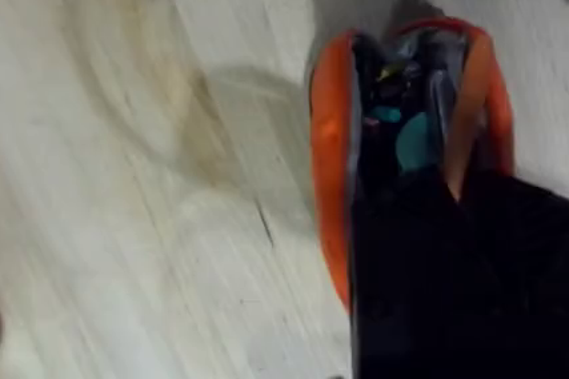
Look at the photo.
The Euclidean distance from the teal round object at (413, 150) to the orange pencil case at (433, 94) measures 3.1 cm.
